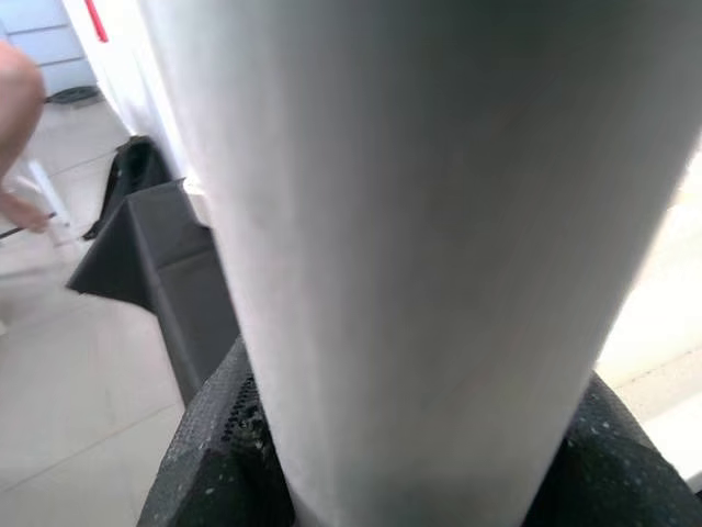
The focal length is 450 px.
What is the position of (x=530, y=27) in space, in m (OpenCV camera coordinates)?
(0.015, -0.019, 0.035)

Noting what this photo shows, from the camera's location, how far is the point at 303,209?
4.4cm

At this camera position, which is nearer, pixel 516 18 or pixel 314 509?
pixel 516 18

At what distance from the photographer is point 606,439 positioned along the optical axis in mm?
61

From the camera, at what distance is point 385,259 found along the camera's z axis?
0.045 m

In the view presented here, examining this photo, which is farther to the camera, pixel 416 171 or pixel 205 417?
pixel 205 417

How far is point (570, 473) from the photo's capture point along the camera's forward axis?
2.37 inches

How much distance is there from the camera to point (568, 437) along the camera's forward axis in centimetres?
6.1

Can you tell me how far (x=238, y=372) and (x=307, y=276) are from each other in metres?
0.030

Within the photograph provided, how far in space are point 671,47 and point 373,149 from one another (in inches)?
1.04

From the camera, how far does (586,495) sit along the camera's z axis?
0.059 m

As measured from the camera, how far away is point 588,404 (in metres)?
0.065

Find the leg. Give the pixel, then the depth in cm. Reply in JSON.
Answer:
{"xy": [417, 253], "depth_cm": 4.5}

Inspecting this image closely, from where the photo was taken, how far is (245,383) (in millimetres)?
67

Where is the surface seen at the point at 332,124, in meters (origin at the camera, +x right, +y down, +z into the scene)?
(-0.001, -0.012, 0.039)
